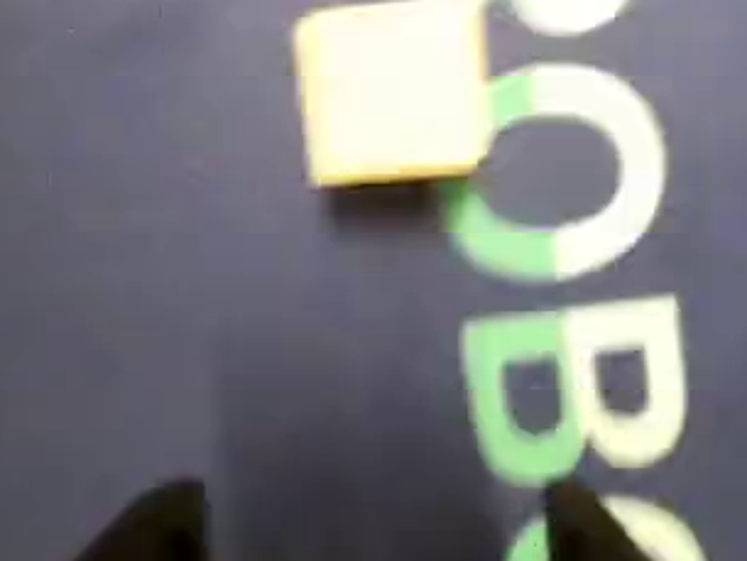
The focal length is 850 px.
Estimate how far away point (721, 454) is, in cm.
15.2
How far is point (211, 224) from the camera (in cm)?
14.5
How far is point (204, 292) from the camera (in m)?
0.147
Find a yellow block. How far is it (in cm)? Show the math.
Pixel: (393, 74)
Endpoints: (386, 2), (402, 180)
Size in pixels = sqrt((402 - 386)**2 + (180 - 2)**2) = 179 px
Actual size ~ 2.6 cm
Distance from the camera = focal length * actual size / size in pixels = 850 * 2.6 / 179 = 12.3 cm
